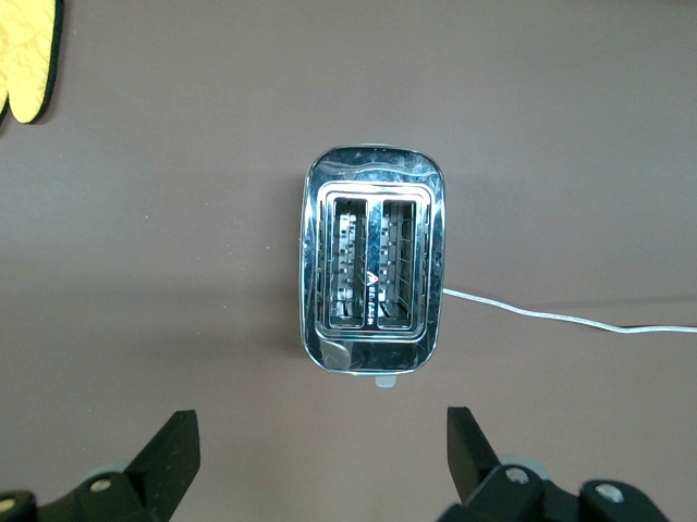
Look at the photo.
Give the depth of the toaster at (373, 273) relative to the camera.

45 centimeters

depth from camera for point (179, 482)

14 centimeters

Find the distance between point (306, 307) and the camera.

46 centimeters

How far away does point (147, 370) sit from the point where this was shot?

63 centimeters

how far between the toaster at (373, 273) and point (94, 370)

47 centimeters

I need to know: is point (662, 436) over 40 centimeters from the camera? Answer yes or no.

Yes

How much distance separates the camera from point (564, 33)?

61 centimeters

